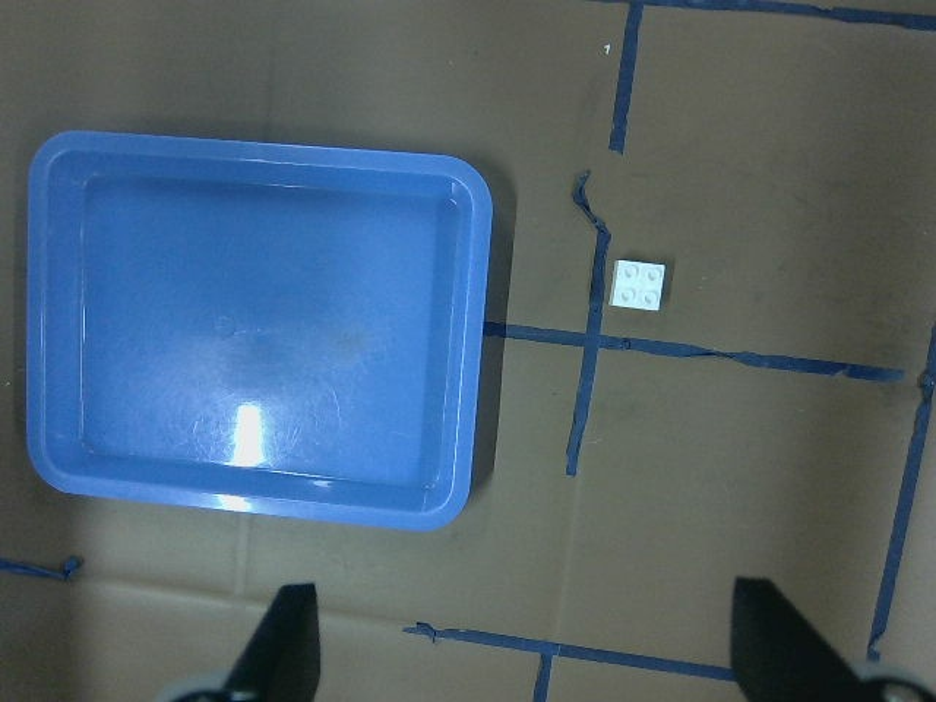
Width of the tray please. Roughly is fine.
335 mm
I'd like the distance from the camera to the tray. Roughly is fine.
511 mm
